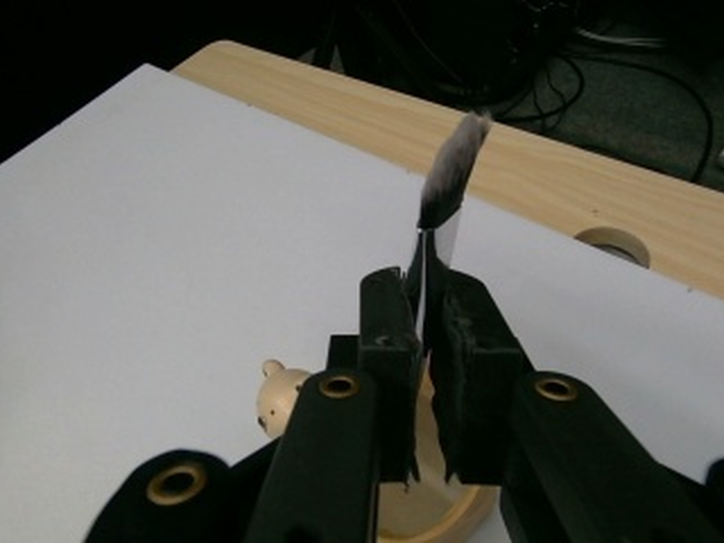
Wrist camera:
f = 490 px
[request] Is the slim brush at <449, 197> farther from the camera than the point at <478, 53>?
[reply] Nope
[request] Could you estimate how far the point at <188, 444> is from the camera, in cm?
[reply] Estimated at 28.1cm.
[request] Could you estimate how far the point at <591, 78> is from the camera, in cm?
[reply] Close to 149.2cm.
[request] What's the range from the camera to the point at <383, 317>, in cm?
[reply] The camera is 8.5cm from the point at <383, 317>.
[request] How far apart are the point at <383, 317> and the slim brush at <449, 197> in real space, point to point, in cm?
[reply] Around 2.5cm, point to point.
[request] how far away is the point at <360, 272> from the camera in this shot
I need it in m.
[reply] The camera is 0.327m from the point at <360, 272>.
